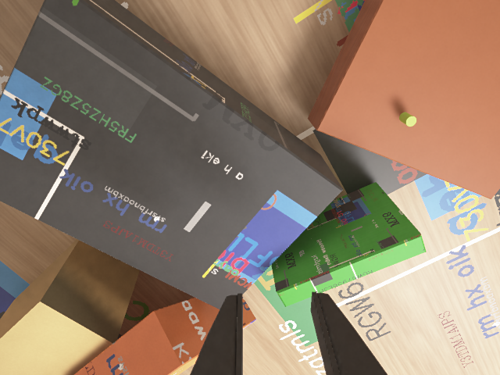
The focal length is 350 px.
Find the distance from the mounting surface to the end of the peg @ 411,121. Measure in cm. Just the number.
0.7
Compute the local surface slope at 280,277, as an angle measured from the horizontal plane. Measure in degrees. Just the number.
90
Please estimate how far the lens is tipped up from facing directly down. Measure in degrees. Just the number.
27
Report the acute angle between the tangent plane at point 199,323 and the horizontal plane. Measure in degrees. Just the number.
90
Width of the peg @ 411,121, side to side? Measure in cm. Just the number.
0.4
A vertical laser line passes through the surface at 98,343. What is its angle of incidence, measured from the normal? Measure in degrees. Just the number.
0
